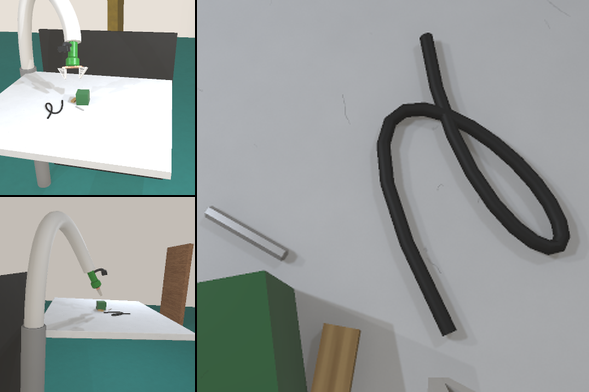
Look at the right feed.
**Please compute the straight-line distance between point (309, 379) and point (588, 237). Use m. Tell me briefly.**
About 0.140 m.

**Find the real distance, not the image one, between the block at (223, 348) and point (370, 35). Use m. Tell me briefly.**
Roughly 0.180 m in a straight line.

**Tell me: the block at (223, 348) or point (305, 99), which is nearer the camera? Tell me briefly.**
The block at (223, 348).

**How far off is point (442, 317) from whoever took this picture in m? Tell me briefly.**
Estimated at 0.198 m.

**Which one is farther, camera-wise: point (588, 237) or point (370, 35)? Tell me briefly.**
Point (370, 35) is deeper.

